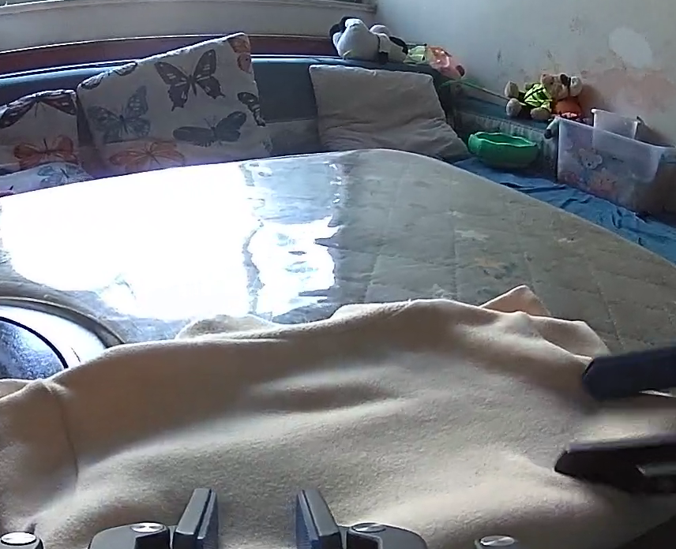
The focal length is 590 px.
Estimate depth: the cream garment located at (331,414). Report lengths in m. In camera coordinates, the cream garment located at (331,414) has a depth of 0.20m.
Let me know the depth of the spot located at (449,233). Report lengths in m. Along the camera's viewing axis, the spot located at (449,233) is 0.48m out.
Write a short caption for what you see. Cream cloth on a shiny covered surface
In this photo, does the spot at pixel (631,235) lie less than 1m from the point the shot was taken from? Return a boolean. False
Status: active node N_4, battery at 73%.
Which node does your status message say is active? The active node is N_4.
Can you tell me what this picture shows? A cream cloth lies on a plastic-covered surface in front of robot grippers, with cushions, stuffed toys, a green bowl and a clear plastic bin in the background.
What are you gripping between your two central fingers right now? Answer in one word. Nothing
